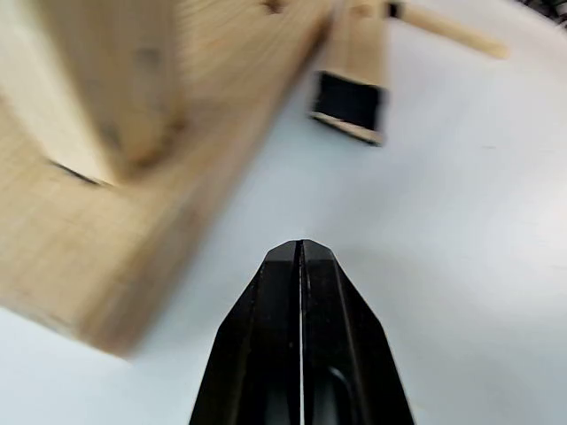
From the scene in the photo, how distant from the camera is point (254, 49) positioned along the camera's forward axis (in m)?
0.136

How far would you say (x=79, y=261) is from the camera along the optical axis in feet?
0.224

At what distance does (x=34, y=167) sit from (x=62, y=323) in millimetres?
50

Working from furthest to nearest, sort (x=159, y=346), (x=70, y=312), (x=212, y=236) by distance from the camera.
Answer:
1. (x=212, y=236)
2. (x=159, y=346)
3. (x=70, y=312)

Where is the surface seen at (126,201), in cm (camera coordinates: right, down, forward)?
(-4.9, -0.8, 7.8)

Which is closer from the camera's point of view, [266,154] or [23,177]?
[23,177]

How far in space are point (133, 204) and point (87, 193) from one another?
1.4 cm

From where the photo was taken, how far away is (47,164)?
0.082 meters

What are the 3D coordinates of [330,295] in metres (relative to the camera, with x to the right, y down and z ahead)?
(0.009, 0.016, 0.064)

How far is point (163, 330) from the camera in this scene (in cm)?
8.7

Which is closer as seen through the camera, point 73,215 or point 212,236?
point 73,215

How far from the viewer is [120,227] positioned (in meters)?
0.075

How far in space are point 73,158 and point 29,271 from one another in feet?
0.104

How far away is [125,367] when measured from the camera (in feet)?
0.269

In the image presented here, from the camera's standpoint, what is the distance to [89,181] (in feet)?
0.264

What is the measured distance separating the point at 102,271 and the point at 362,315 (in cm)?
6.5

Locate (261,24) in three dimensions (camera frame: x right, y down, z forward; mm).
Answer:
(-18, -115, 150)

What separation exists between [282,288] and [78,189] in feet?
0.219

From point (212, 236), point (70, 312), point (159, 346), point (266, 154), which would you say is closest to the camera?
point (70, 312)

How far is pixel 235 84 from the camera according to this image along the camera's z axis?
0.118 meters

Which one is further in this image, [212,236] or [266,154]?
[266,154]

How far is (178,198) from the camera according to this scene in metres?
0.081

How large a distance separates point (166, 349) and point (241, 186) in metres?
0.069
